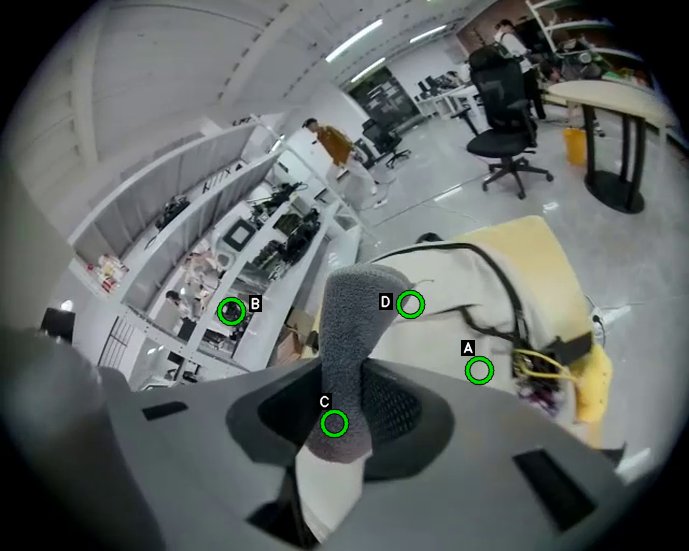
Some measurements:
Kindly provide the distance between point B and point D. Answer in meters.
4.003 metres
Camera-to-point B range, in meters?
3.195 metres
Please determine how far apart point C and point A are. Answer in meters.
0.141 metres
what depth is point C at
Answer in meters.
0.091 metres
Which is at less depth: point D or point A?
Point A
